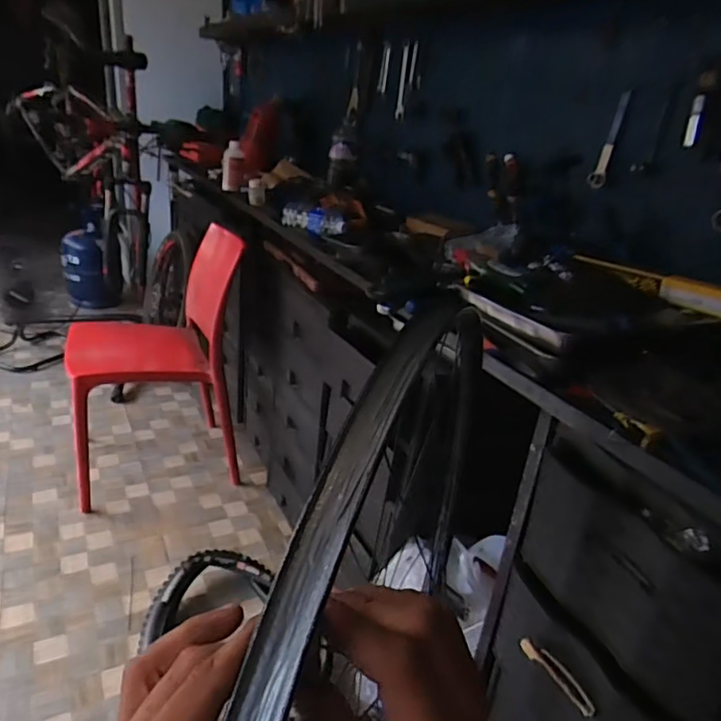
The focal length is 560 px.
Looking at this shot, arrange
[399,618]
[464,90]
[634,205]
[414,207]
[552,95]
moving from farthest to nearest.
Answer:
[414,207] → [464,90] → [552,95] → [634,205] → [399,618]

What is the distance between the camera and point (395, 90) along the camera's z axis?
168.2 centimetres

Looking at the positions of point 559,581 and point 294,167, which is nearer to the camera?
point 559,581

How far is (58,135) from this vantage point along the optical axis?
2.41 m

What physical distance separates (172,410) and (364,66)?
1488mm

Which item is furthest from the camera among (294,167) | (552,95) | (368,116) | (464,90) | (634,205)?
(294,167)

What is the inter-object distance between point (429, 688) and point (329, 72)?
2.08m

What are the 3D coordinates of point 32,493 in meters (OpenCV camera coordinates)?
(-1.023, 0.415, 1.750)

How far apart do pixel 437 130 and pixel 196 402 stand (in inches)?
58.82

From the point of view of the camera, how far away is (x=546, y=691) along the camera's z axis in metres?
0.78

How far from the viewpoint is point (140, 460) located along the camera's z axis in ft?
6.54

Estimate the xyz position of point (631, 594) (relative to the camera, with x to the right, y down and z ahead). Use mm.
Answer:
(316, 272, 654)

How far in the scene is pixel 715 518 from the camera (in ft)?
1.90

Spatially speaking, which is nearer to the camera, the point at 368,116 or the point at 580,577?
the point at 580,577

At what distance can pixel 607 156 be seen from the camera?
1.10 metres

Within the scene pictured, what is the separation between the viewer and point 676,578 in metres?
0.61

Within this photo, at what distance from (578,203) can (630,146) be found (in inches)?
5.85

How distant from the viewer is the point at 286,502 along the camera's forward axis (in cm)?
179.0

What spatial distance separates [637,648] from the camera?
65.5 centimetres

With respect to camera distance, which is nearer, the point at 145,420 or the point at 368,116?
the point at 368,116

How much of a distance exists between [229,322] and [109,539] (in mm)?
897

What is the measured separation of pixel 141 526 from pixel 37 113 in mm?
1864

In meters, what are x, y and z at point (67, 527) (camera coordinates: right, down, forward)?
(-0.852, 0.486, 1.634)
